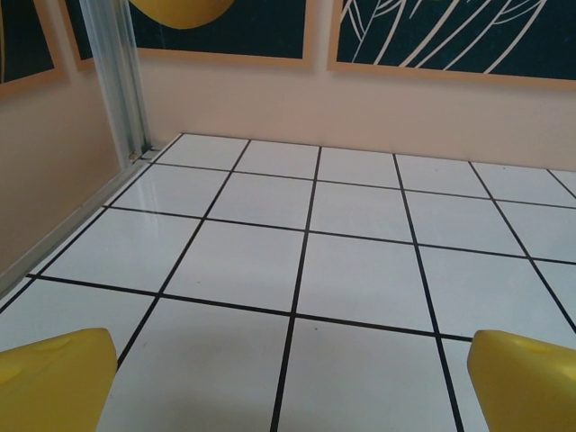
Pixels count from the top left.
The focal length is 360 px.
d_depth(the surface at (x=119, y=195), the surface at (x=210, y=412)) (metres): 0.179
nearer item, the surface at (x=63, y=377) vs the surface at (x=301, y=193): surface at (x=63, y=377)
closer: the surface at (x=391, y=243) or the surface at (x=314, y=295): surface at (x=314, y=295)
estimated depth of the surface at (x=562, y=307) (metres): 0.266
